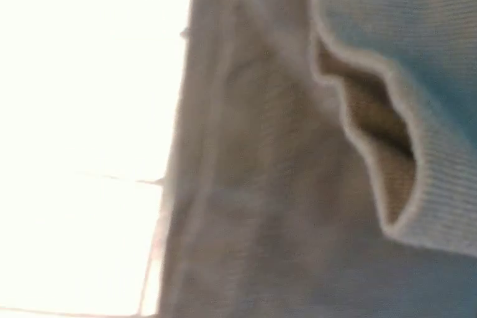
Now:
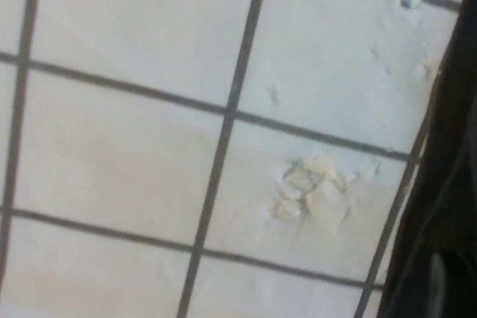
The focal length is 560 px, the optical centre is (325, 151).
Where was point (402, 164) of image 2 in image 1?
[155, 189]
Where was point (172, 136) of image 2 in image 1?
out of view
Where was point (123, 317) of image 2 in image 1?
out of view
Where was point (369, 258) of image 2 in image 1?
[134, 286]
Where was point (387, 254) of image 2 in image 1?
[152, 280]
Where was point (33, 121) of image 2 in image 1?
out of view
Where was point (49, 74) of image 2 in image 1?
out of view
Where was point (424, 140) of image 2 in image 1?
[175, 164]
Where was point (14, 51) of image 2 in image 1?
out of view
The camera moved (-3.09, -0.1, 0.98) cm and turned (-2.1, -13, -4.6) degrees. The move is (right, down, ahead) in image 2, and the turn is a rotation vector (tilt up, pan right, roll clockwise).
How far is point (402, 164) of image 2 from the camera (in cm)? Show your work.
Match in image 1: (155, 189)
Lens distortion: small
With the camera's turn undone = (155, 189) rotated by (2.1, 13, 4.6) degrees = (285, 159)
Parallax in x = 285 - 402 = -117 px
Pixels from centre = 285 - 325 = -40 px
Depth = (focal length * move right - pixels from centre * move ahead) / parallax = (560 * (-3.09) - (-40) * 0.98) / (-117) = (-1730.4 - (-39.2)) / (-117) = -1691.2 / (-117) = 14.5 cm
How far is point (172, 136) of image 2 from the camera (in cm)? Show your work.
Match in image 1: out of view, so can't triangulate
Estimated depth ~ 14.0 cm
